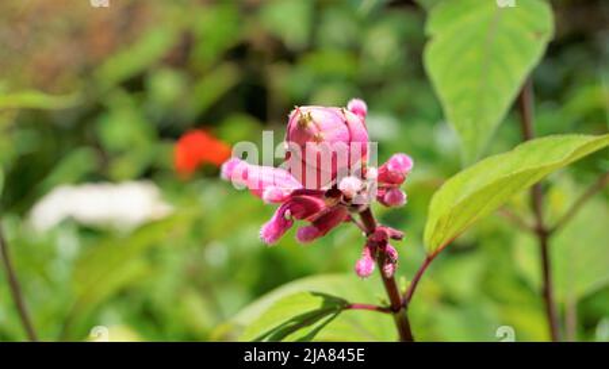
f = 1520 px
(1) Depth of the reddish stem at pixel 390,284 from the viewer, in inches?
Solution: 17.6
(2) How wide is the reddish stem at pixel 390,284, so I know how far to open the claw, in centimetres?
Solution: 0.4
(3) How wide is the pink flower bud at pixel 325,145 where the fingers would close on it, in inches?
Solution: 1.0
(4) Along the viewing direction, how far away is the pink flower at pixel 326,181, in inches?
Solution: 16.9
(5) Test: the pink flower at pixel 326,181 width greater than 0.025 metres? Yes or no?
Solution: yes
